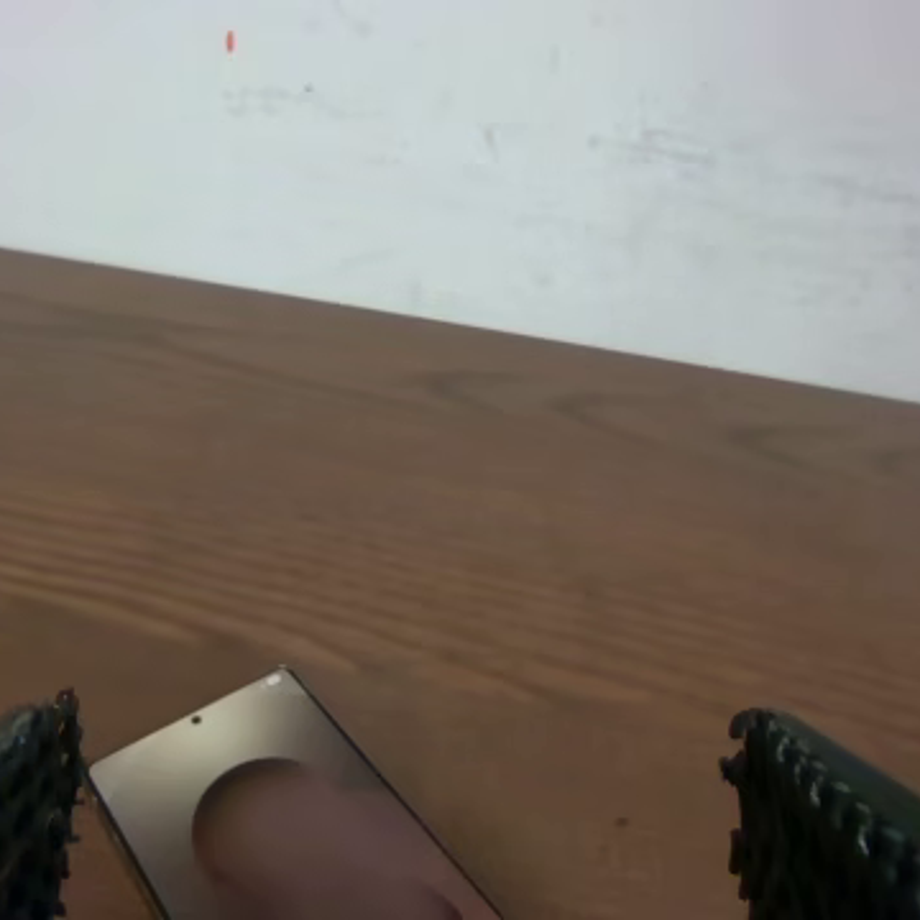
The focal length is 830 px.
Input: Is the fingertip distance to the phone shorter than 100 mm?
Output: no
